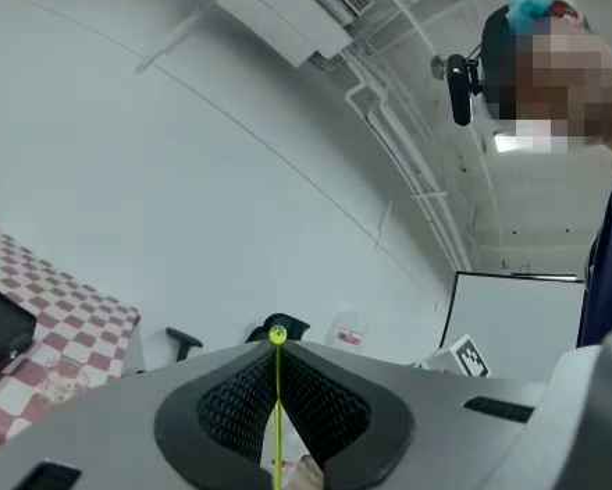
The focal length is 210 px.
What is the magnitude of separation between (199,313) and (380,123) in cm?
200.9

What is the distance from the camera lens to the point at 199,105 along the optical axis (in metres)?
1.11

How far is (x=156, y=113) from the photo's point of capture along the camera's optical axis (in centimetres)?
95.0

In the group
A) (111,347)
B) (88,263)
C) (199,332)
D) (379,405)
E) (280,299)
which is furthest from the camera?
(280,299)

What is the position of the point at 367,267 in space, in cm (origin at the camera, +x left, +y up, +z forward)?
(-64.0, -23.8, 215.5)

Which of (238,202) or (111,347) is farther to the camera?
(238,202)

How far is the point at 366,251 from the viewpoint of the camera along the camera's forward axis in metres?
2.14

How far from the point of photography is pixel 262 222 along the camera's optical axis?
1415mm

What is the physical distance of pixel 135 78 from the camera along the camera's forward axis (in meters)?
0.83

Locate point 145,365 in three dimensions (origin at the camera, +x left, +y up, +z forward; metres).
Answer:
(0.909, -0.726, 0.921)

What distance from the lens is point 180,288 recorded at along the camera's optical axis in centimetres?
107.5

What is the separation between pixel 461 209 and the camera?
2.82 meters

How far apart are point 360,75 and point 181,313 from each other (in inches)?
81.26

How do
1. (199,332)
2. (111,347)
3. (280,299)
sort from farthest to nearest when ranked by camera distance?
(280,299) → (199,332) → (111,347)

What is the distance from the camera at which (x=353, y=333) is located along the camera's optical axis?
66.88 inches

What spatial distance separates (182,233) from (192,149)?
0.53 meters

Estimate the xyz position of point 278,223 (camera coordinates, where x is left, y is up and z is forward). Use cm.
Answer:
(19.4, 15.6, 149.6)

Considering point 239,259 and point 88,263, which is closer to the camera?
point 88,263

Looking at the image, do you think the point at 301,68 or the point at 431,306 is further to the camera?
the point at 431,306

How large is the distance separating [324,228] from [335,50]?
1.40 m

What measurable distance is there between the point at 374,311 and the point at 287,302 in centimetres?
117.7

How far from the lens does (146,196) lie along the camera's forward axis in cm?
95.4

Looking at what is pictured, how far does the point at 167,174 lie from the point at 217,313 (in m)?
0.91
